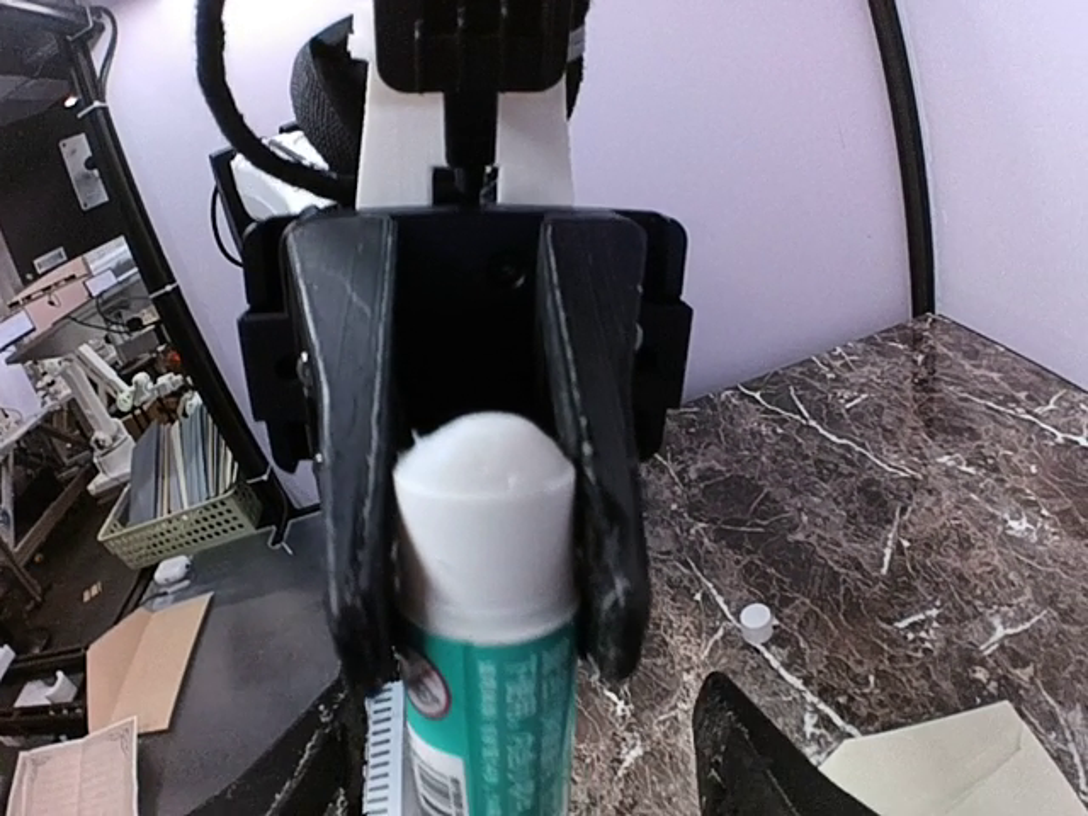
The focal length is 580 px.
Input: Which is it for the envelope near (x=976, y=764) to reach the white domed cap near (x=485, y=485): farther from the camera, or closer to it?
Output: Closer
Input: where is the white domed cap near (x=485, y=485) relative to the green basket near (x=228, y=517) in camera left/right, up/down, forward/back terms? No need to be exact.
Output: 42 centimetres right, then 14 centimetres up, then 68 centimetres back
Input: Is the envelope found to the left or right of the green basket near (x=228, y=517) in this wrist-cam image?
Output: Right
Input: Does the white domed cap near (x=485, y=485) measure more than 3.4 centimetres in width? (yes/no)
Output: No
